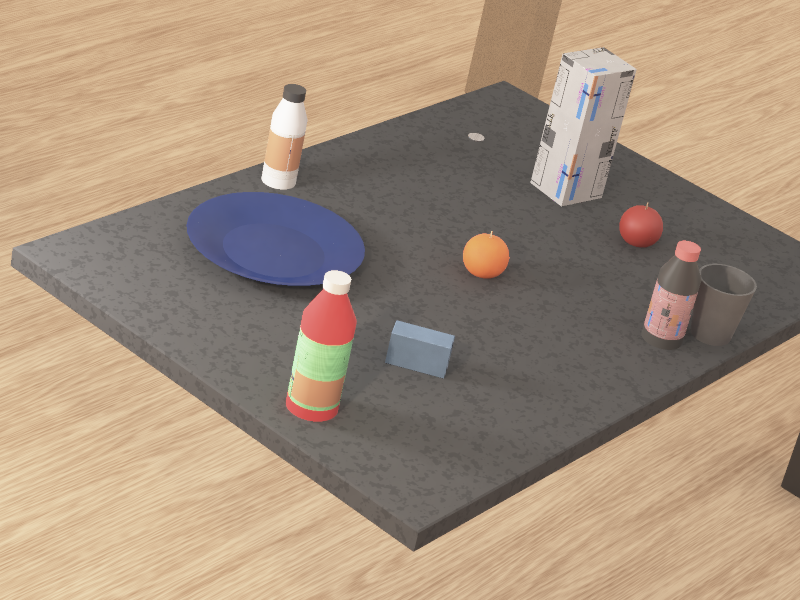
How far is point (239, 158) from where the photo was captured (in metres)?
4.783

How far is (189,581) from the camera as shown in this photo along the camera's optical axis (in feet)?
11.487

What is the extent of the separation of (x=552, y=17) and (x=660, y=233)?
7.610ft

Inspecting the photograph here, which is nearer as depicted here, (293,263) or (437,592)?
(293,263)

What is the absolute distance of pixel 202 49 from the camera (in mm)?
5228

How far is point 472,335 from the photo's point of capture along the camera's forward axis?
2.645 m

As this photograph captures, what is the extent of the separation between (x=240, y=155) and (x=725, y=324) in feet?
7.390

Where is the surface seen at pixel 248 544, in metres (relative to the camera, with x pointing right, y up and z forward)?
(-0.258, -0.417, 3.613)

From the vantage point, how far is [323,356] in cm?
237.5

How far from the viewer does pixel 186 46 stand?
5225 mm

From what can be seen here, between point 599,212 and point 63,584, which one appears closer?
point 599,212

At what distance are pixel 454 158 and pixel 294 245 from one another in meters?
0.395

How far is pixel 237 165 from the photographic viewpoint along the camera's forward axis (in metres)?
4.754

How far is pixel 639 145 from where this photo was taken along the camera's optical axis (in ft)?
17.166

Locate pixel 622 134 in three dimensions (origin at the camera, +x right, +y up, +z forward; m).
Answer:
(0.553, 0.411, 5.267)

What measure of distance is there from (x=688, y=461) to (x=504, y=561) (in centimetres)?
54.9
